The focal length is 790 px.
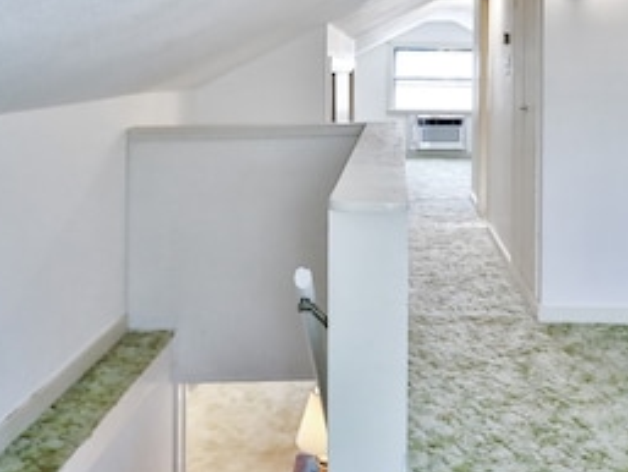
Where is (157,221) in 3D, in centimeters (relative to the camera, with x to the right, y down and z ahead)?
(-70, -8, 387)

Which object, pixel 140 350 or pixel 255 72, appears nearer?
pixel 140 350

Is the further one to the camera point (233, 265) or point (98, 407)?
point (233, 265)

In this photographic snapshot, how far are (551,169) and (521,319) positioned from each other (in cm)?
76

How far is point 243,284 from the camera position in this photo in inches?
152

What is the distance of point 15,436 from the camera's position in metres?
2.79

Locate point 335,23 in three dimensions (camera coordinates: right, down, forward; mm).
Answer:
(156, -1414, 5185)

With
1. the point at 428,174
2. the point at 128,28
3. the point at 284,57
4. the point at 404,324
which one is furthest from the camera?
the point at 428,174

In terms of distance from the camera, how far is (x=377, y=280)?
156 cm

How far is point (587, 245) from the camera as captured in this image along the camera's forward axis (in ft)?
12.0

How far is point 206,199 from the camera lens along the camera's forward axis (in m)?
3.84

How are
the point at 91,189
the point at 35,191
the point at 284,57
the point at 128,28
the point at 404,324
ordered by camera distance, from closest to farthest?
the point at 404,324
the point at 128,28
the point at 35,191
the point at 91,189
the point at 284,57

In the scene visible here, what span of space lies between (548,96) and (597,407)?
1.52m

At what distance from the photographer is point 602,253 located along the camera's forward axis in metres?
3.64

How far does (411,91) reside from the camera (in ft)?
36.7

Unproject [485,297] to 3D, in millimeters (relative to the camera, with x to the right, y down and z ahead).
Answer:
(941, 332, 4254)

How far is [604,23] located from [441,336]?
1664mm

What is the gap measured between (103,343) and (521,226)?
2.18 m

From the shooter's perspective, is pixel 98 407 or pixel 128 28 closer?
pixel 128 28

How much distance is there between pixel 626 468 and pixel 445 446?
1.89ft

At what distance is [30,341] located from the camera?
289 cm

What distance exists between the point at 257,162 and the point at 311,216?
359mm

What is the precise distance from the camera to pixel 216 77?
4.77m
